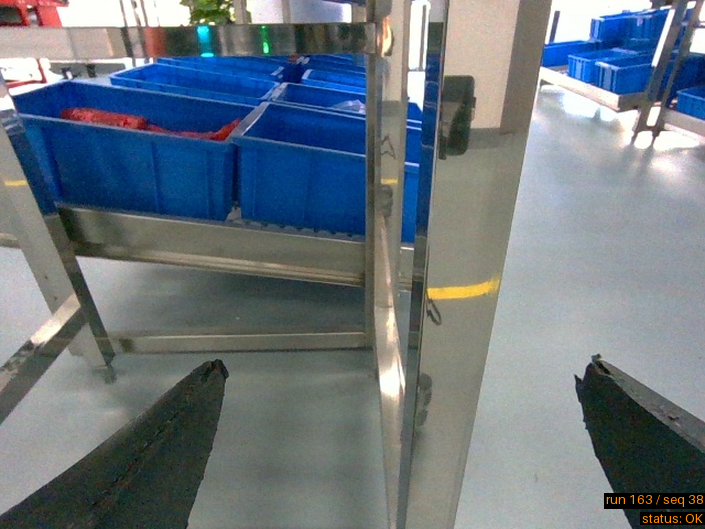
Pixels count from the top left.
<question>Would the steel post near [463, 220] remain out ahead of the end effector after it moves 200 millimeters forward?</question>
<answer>No.</answer>
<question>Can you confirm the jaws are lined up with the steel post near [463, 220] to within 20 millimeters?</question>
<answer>No.</answer>
